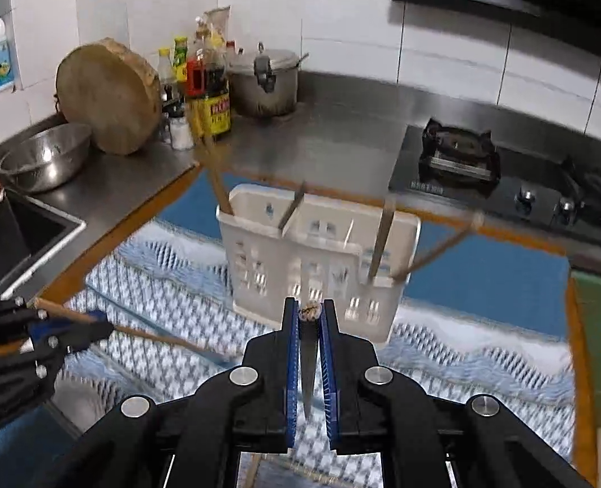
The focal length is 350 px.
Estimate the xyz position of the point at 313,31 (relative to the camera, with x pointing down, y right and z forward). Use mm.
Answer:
(-681, 41, 971)

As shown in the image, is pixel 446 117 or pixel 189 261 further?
pixel 446 117

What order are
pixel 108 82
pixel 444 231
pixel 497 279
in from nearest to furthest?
pixel 497 279, pixel 444 231, pixel 108 82

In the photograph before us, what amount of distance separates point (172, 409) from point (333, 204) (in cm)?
29.7

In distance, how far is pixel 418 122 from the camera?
39.73 inches

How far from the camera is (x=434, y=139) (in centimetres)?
79.0

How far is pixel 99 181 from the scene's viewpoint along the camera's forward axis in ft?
2.330

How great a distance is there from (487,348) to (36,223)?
0.832 metres

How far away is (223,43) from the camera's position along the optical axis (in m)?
1.008

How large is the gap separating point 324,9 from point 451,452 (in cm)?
115.3

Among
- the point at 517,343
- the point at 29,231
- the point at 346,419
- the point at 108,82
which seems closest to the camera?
the point at 346,419

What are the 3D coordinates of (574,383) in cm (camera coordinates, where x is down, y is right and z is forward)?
(17.8, 33.1, 30.1)

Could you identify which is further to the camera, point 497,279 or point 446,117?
point 446,117

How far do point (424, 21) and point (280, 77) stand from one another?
1.545 feet

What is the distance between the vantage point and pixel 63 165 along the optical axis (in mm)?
668

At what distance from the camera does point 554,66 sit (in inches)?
28.94

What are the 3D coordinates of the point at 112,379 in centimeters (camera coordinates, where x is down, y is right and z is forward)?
(15.8, -21.4, 33.6)

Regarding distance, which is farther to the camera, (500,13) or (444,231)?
(500,13)

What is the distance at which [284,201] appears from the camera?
0.367m

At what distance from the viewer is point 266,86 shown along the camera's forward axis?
804 mm

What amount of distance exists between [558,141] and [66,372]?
1293 millimetres

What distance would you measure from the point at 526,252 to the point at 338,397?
517mm

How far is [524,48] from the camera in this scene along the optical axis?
0.747 metres
